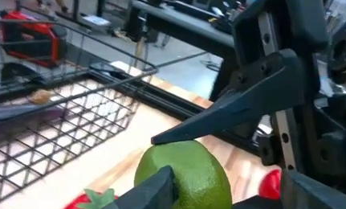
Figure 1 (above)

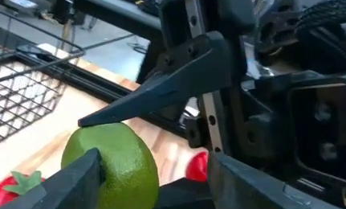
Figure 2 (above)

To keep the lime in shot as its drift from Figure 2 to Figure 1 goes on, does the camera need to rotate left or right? right
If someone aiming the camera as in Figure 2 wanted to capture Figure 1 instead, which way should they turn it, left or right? left
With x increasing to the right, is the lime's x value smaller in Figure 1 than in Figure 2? no
